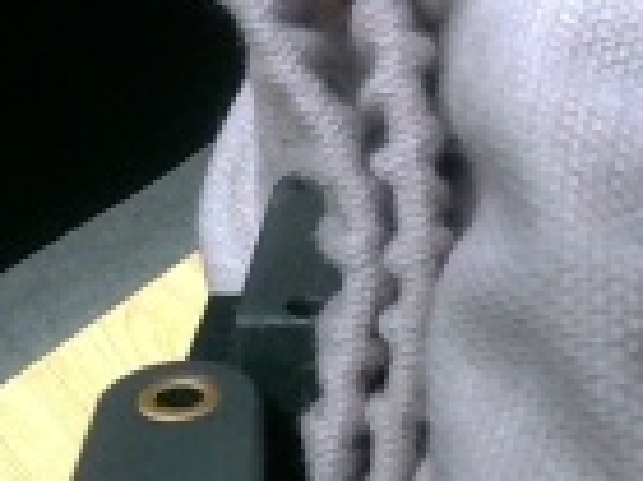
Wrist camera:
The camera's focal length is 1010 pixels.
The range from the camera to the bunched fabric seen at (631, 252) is 5.7 centimetres.
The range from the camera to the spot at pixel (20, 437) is 40.2 centimetres.
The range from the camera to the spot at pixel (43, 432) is 40.3 centimetres.
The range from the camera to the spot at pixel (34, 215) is 128.5 centimetres.
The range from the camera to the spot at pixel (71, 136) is 126.5 centimetres.
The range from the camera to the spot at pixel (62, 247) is 144.7 centimetres.
